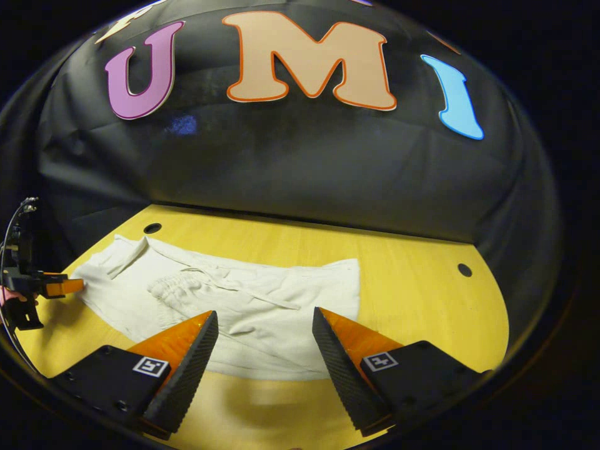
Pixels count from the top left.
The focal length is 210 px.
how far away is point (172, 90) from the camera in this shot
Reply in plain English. Point (172, 90) is at a depth of 291 mm.
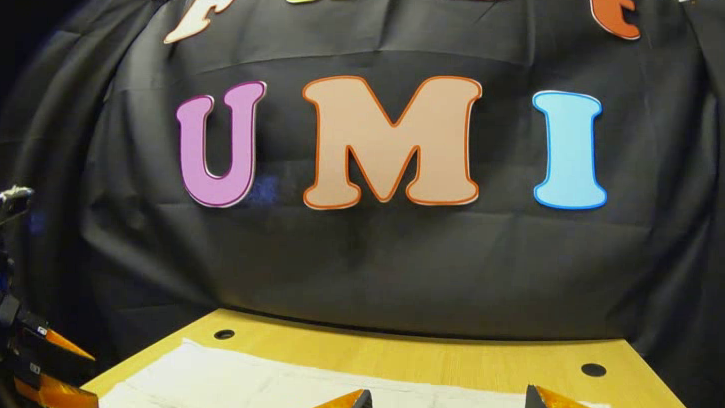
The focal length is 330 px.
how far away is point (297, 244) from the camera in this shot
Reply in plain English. Point (297, 244) is at a depth of 726 mm.
